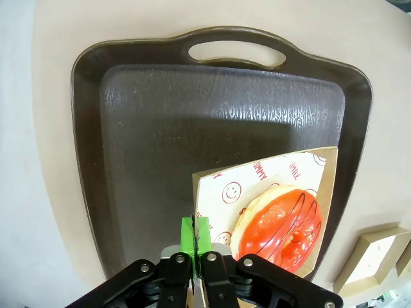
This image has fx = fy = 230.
point-to-point distance the spot at pixel [270, 59]–the red donut seen at [282, 221]:
5.8 inches
point-to-point distance the paper-lined cardboard box seen at [247, 181]–the spot at pixel [38, 272]:
15.6 inches
point-to-point distance the spot at pixel [104, 49]–the spot at pixel [329, 19]:
9.1 inches
point-to-point distance the spot at pixel [209, 185]–the spot at pixel [347, 214]:
10.0 inches
